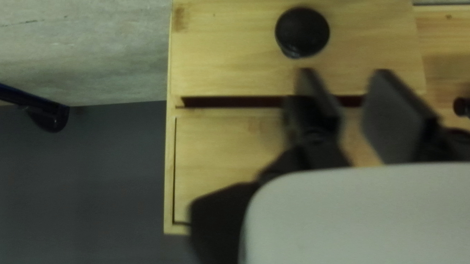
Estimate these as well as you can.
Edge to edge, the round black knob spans 0.033 metres.
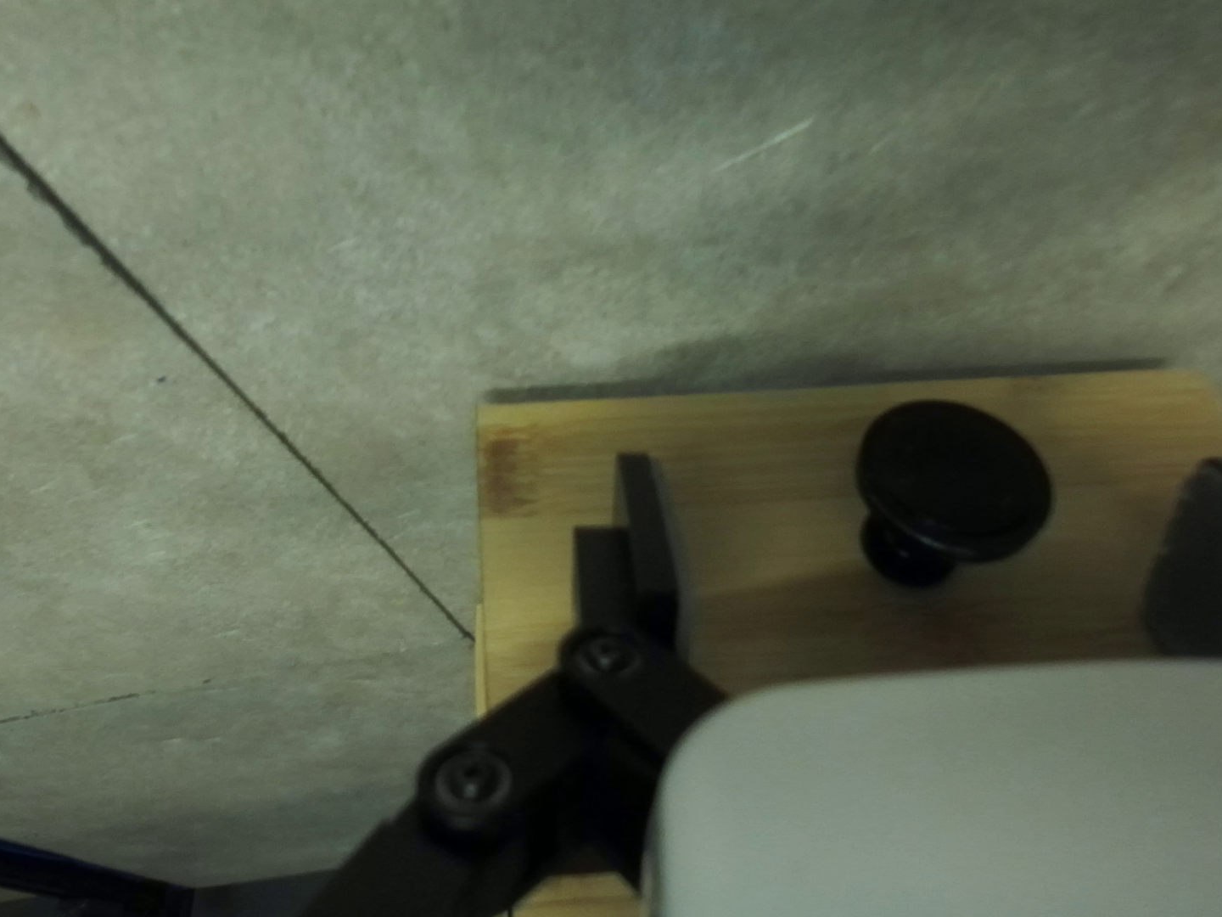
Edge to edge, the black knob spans 0.031 metres.
